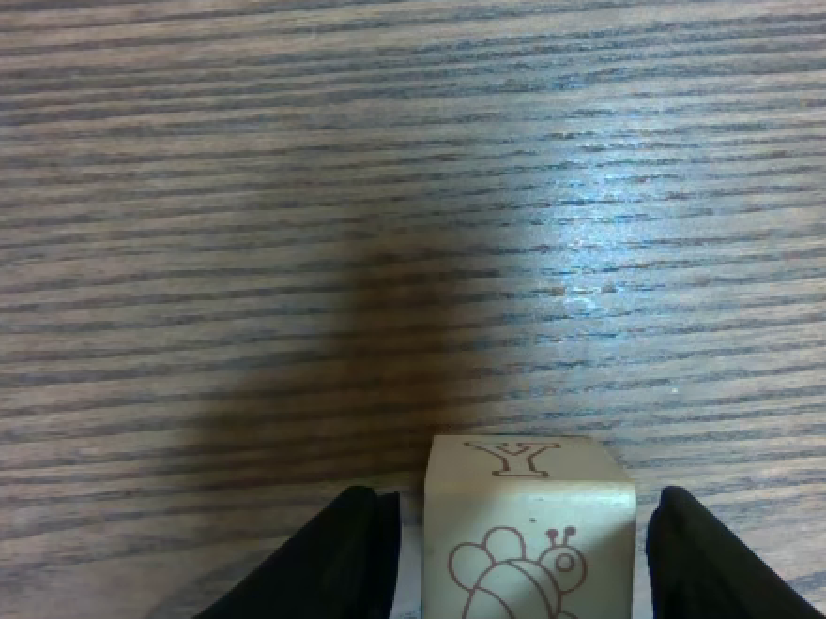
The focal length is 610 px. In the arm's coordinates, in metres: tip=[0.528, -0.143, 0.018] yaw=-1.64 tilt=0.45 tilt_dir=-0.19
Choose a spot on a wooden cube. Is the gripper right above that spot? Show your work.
Wooden cube: pixel (530, 499)
Going straight down, the gripper lands at: (494, 523)
Offset right in the picture ≈ 0.005 m
Offset up in the picture ≈ 0.007 m
Picture right, in the arm's axes = (cos(yaw), sin(yaw)) = (cos(-1.64), sin(-1.64)) = (-0.069, -0.998)
Picture up, in the arm's axes = (-sin(yaw), cos(yaw)) = (0.998, -0.069)
Move = offset right × picture right + offset up × picture up = 0.005 × (-0.069, -0.998) + 0.007 × (0.998, -0.069) = (0.007, -0.005) m
New position = tip + move = (0.528, -0.143) + (0.007, -0.005) = (0.535, -0.148) m
Distance to move = √(0.007² + (-0.005)²) = 0.009 m
Lined up (within 0.02 m)? 0.009 < 0.02, so yes
